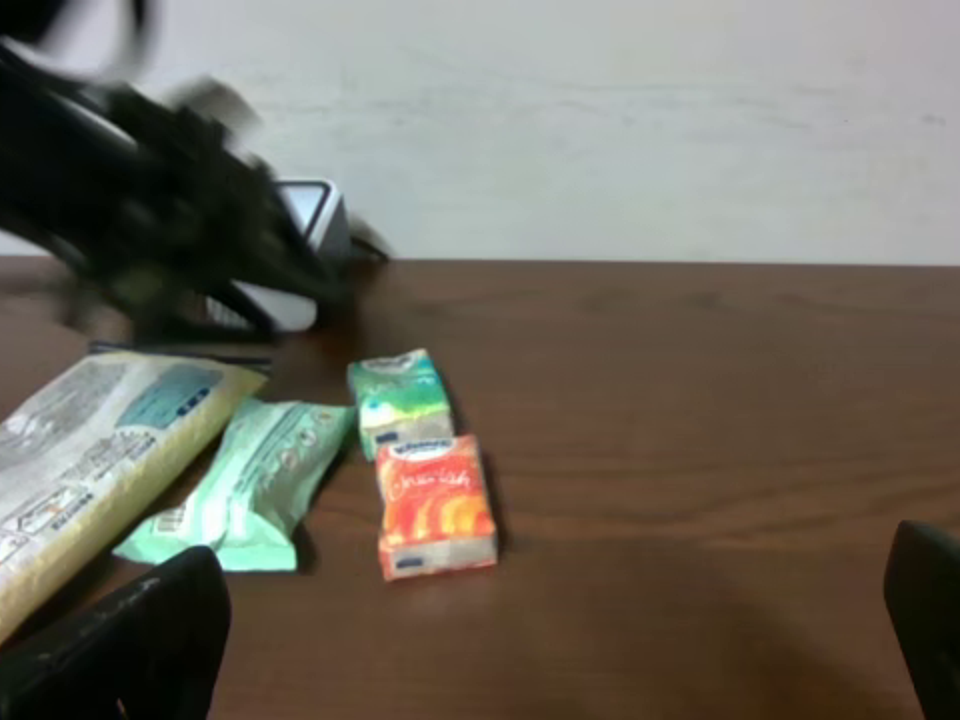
### Facing the camera, which way do I nudge the pale green pouch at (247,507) so it gets nearer the packet at (437,539), my right or left?
a) left
b) right
a

### If the packet at (437,539) were turned to face the pale green pouch, would it be facing to the right or left in the photo?
a) right
b) left
b

